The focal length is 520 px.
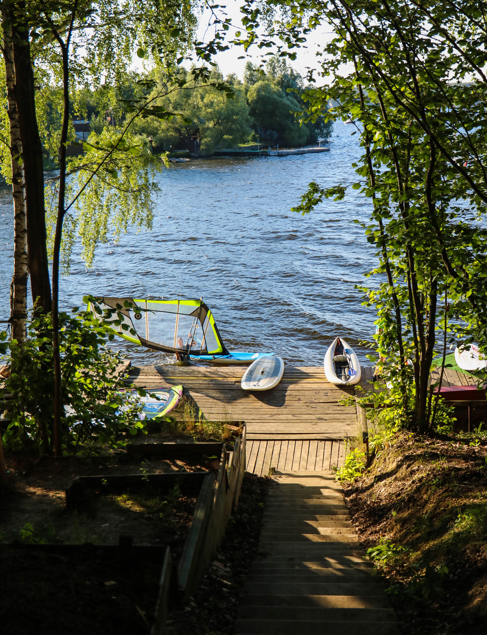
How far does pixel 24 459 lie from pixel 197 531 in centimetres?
263

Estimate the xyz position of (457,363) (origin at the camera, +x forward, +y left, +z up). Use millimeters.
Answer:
(11445, -4699, -1013)

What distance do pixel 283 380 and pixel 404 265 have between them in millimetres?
6680

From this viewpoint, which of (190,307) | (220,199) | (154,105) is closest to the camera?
(154,105)

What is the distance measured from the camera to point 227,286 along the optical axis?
2172cm

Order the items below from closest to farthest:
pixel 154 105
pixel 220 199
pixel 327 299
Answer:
pixel 154 105 < pixel 327 299 < pixel 220 199

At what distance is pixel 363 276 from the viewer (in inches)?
882

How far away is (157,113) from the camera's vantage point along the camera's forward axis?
3645 mm

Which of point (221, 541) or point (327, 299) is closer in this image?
point (221, 541)

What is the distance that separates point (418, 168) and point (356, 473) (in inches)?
142

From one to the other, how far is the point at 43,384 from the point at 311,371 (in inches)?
316

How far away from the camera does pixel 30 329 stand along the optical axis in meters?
4.86

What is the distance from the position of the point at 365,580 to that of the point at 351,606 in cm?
51

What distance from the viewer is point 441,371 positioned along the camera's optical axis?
5.54m

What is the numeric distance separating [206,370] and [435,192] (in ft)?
27.9

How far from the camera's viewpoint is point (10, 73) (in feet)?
17.8

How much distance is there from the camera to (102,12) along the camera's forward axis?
650cm

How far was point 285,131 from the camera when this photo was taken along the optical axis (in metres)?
55.6

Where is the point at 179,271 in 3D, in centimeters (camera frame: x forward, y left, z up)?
(2348, 288, 209)

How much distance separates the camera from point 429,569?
117 inches

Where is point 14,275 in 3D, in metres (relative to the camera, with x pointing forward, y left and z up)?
(5.98, 2.63, 0.48)

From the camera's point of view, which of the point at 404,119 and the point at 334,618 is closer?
the point at 334,618
